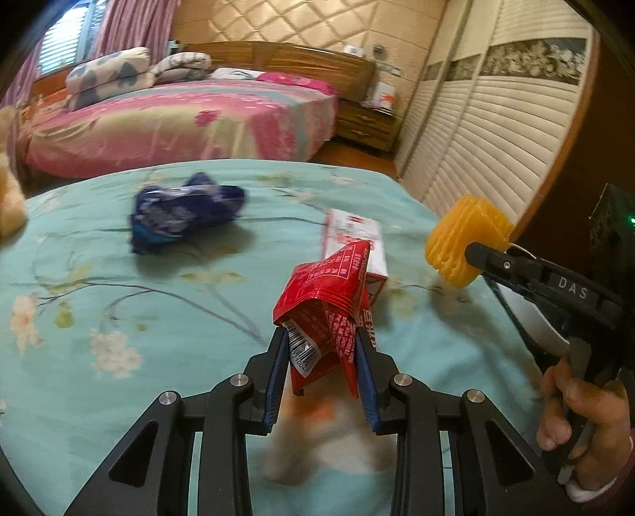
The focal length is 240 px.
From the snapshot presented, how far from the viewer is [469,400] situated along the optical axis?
6.1 centimetres

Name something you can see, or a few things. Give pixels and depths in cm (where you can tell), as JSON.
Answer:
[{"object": "crumpled blue wrapper", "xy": [183, 214], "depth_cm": 17.3}, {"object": "foam net", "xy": [464, 242]}, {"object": "crumpled red snack wrapper", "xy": [329, 286], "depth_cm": 11.0}, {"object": "teal flowered bedspread", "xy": [118, 301], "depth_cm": 14.1}]

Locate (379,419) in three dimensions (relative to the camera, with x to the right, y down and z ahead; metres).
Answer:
(0.017, 0.044, 0.064)

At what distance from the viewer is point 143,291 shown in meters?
0.154

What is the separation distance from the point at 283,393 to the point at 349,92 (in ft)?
7.590

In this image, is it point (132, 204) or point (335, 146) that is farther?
point (335, 146)

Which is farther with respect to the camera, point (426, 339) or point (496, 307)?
point (496, 307)

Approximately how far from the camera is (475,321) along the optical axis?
0.215 meters

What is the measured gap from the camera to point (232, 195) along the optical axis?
0.197m

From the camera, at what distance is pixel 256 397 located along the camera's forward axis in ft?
0.231

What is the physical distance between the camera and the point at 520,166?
0.463m

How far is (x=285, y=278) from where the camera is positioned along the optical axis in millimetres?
199

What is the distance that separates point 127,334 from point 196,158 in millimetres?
549

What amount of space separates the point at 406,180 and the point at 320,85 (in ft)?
3.220

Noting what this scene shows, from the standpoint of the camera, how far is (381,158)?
201.6 centimetres

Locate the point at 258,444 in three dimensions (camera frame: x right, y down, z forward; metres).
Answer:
(-0.035, 0.095, 0.111)

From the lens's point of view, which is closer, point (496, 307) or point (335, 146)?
point (496, 307)

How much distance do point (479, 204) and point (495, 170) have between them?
64.1 centimetres
